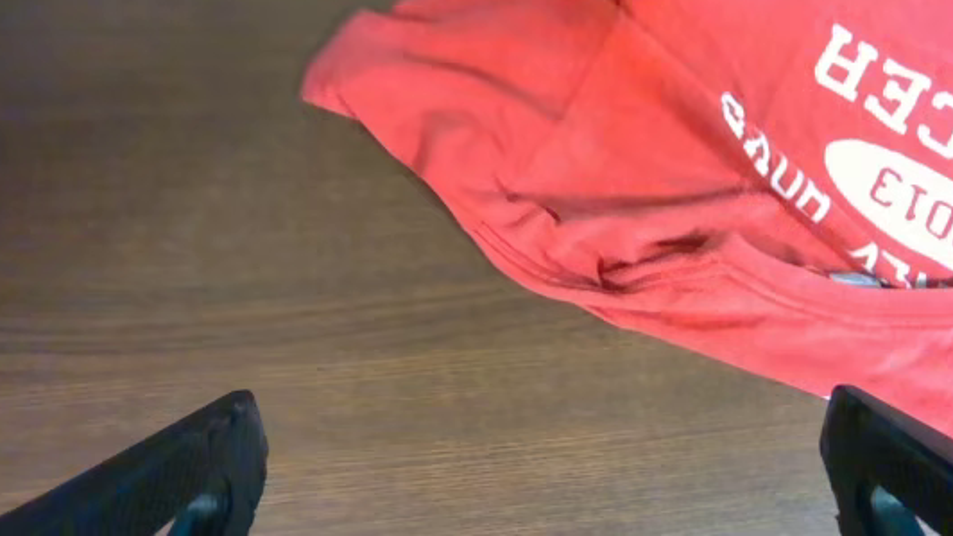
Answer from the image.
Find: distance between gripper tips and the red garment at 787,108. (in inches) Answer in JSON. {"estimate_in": 13.8}
